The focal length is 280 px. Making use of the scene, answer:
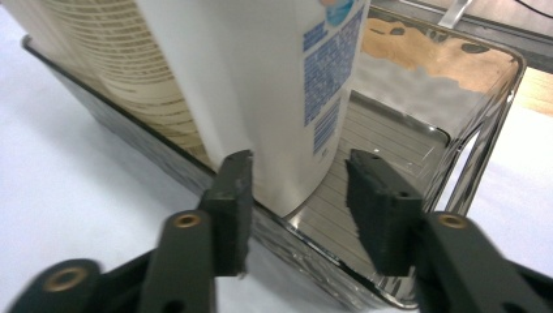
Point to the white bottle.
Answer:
[261,78]

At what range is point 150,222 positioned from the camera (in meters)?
0.192

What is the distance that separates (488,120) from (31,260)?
0.931ft

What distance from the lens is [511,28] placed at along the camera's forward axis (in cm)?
121.0

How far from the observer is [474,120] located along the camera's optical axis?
17.3cm

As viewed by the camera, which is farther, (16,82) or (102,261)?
(16,82)

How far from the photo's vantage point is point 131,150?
0.736ft

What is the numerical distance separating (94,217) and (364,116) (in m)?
0.214

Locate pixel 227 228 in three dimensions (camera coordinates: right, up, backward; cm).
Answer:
(-1.3, -1.9, -7.4)

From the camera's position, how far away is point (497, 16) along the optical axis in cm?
125.5

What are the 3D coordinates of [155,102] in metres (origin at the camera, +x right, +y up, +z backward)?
(-0.056, 0.025, -0.131)

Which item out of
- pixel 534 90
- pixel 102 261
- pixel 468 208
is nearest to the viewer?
pixel 468 208

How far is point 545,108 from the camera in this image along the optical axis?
24.8 cm

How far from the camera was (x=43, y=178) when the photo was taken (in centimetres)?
21.5

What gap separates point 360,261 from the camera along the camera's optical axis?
17.2 centimetres

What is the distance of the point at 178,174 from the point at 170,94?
67 millimetres

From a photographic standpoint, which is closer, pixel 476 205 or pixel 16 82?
pixel 476 205

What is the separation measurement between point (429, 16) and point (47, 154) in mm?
1525
